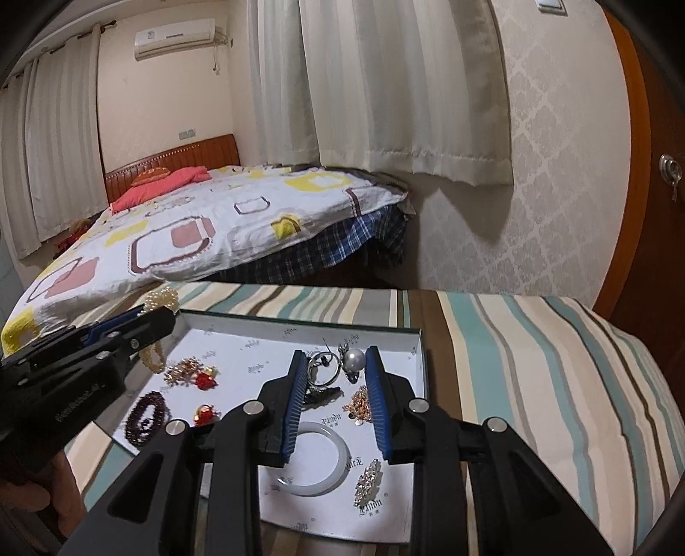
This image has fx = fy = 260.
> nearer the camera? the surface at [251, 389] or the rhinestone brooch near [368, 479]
the rhinestone brooch near [368, 479]
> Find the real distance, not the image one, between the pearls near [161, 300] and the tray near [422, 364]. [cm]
around 23.4 centimetres
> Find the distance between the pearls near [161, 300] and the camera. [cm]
around 15.9 centimetres
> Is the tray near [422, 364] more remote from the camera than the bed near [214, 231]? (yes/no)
no
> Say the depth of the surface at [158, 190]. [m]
around 1.595 metres
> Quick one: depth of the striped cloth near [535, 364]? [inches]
around 9.2 inches
